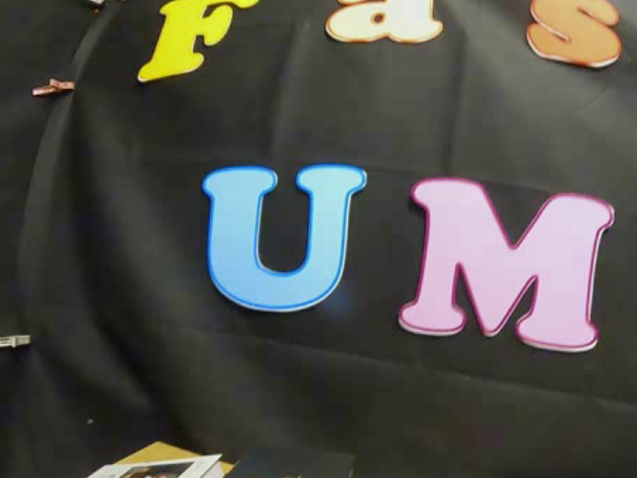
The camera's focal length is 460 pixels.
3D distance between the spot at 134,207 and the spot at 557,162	89.2 cm
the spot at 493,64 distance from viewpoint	84.2 cm
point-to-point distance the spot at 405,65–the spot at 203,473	92.1 cm
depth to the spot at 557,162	77.6 cm
